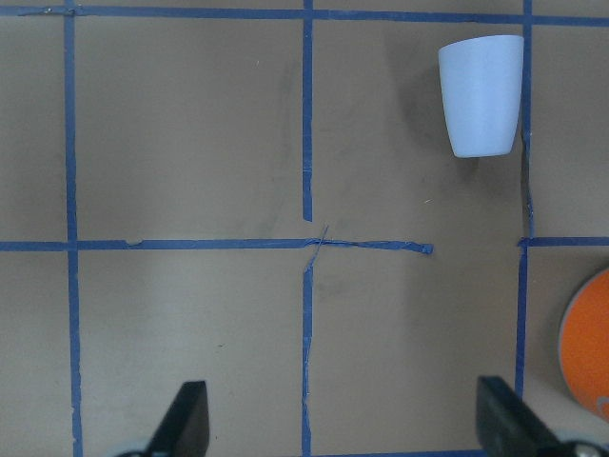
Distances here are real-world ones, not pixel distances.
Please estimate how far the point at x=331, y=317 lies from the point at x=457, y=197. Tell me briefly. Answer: Roughly 18.8 cm.
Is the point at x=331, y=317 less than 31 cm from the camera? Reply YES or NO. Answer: NO
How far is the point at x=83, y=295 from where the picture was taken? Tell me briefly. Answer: 46.1 cm, roughly.
